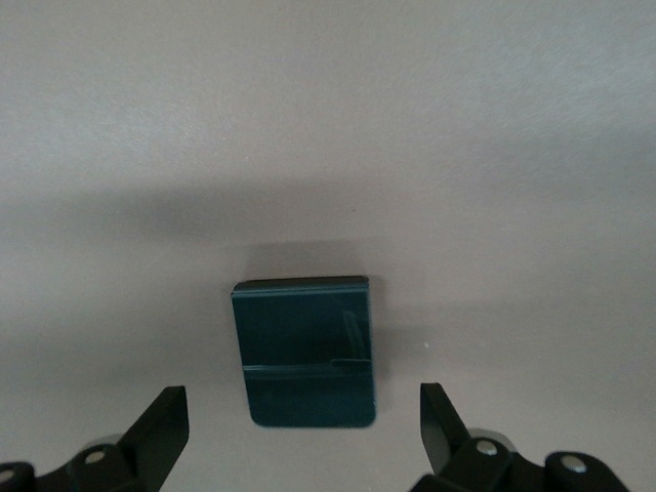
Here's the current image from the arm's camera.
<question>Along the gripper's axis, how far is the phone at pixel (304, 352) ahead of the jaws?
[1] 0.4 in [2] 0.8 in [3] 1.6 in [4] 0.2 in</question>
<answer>[3] 1.6 in</answer>
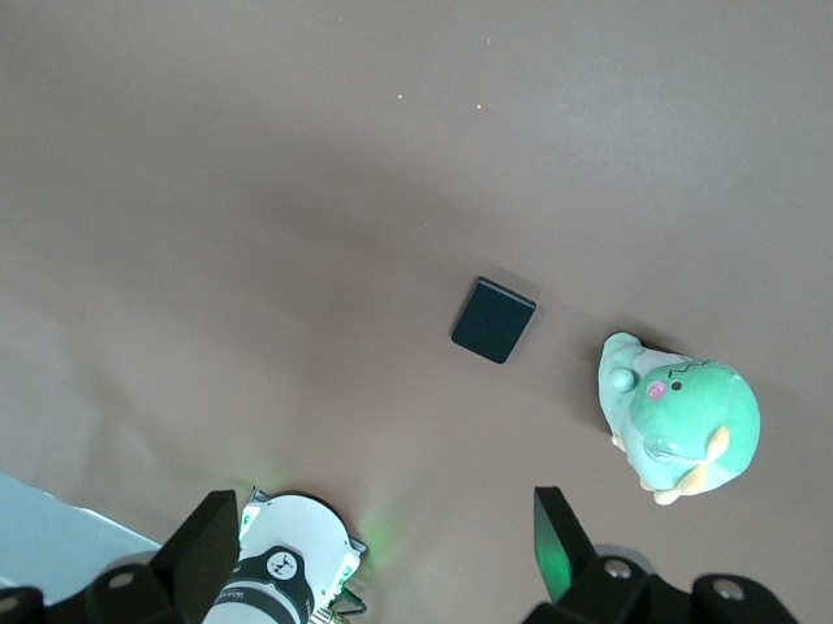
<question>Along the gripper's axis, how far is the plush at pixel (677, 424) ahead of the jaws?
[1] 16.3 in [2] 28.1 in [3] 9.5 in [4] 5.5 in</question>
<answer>[3] 9.5 in</answer>
